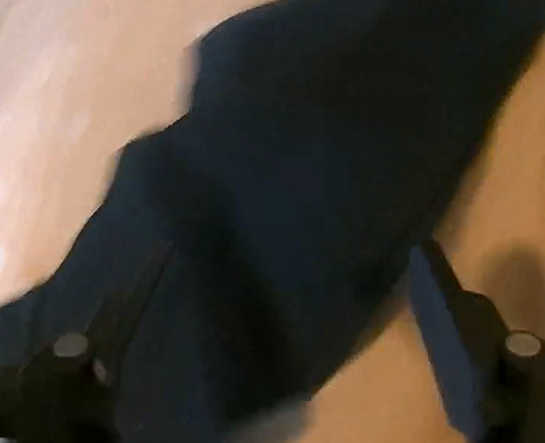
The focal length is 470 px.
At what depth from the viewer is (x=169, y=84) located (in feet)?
0.87

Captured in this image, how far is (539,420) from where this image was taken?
6.2 cm

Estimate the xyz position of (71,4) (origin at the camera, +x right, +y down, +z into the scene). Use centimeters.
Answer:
(-21.1, -21.2, 40.7)

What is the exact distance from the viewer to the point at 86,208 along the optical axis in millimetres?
313

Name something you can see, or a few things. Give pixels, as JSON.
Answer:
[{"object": "sleeve", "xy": [375, 82]}]

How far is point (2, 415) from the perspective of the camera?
0.244 feet

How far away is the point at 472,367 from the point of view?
7.9cm

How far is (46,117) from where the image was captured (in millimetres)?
403

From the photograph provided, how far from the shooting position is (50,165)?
14.83 inches

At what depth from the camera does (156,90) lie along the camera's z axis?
0.28 m

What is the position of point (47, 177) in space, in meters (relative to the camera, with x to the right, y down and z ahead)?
(-0.199, -0.032, 0.376)

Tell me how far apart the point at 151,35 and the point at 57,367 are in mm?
261
